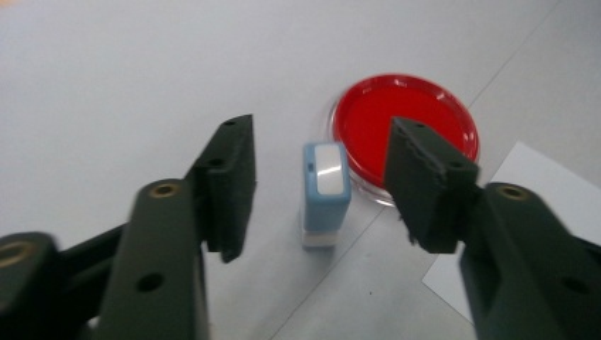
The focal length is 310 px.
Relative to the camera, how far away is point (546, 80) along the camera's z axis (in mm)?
200

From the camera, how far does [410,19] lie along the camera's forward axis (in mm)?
225

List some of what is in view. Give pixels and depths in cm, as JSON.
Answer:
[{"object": "small blue stamp", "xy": [325, 193], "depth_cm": 10.8}]

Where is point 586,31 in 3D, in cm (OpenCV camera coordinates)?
(20.8, -10.1, 22.3)

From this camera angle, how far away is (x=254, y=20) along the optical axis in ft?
0.72

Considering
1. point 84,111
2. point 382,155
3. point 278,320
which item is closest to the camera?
point 278,320

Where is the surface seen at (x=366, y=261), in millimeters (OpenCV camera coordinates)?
(30, 42, 142)

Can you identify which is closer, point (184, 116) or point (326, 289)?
point (326, 289)

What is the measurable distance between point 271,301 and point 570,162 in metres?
0.18

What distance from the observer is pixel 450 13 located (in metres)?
0.23

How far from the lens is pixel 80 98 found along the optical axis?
7.16 inches

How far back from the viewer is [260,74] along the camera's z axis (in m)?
0.20

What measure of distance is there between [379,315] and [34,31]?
0.28 m

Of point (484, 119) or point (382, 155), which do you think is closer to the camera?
point (382, 155)

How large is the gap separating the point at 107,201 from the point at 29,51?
130 mm

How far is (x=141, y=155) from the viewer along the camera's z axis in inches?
6.51

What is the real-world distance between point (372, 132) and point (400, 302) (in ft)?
0.27

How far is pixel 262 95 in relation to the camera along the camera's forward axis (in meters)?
0.19
